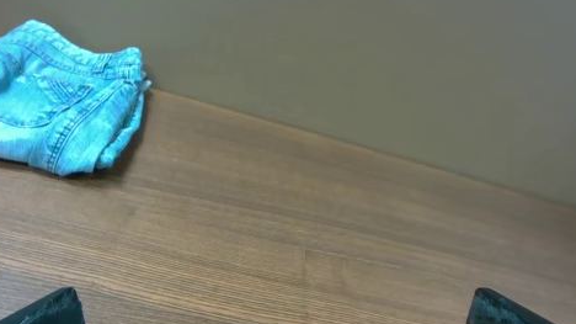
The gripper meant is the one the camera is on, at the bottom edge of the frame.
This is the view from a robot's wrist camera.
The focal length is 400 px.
Q1. Can you tell me the distance from the gripper's fingers to the blue garment @ (25, 99)? (Unit: centimetres) Digits only.
A1. 44.1

